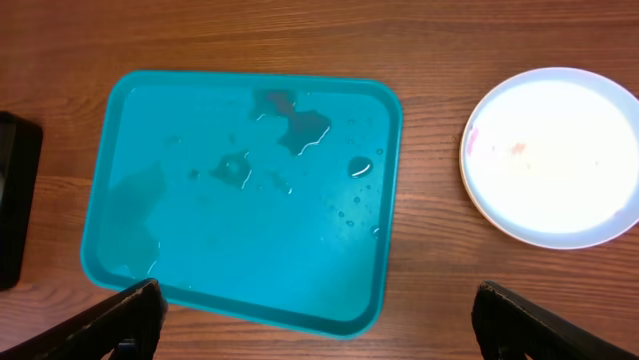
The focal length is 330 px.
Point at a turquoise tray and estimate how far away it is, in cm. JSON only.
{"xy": [240, 216], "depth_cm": 41.8}
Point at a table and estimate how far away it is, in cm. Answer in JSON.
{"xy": [429, 40], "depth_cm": 39.4}
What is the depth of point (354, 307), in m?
0.38
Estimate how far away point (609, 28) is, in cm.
35.5
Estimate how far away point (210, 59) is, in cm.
45.5
